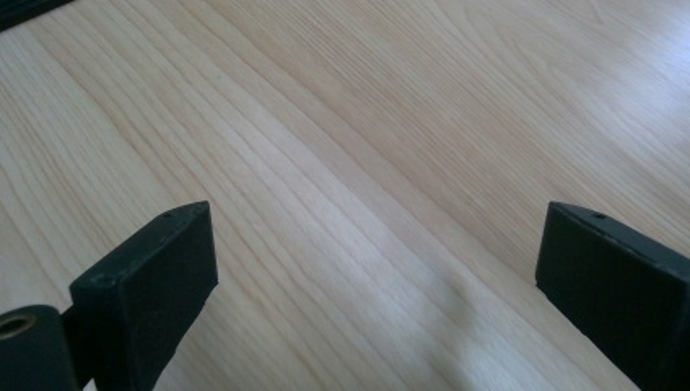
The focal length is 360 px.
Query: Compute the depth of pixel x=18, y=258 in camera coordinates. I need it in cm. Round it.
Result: 12 cm.
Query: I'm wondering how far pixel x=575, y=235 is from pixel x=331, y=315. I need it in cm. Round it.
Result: 8 cm.
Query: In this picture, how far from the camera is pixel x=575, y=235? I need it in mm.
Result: 79 mm.
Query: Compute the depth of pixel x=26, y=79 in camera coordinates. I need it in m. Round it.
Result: 0.16 m.
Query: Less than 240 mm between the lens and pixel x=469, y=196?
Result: Yes.
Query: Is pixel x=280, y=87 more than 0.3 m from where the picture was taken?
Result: No.
